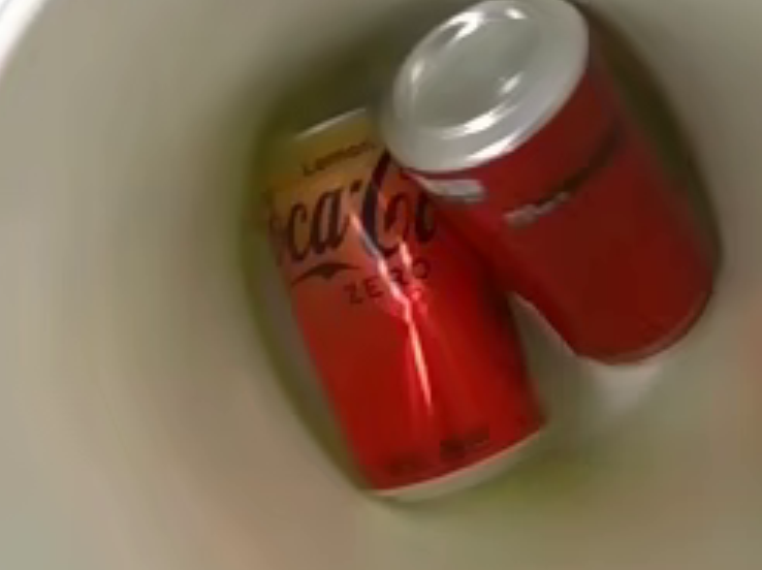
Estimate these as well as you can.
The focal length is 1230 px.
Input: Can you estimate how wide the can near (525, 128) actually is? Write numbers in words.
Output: six centimetres
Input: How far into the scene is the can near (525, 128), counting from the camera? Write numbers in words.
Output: thirty-four centimetres
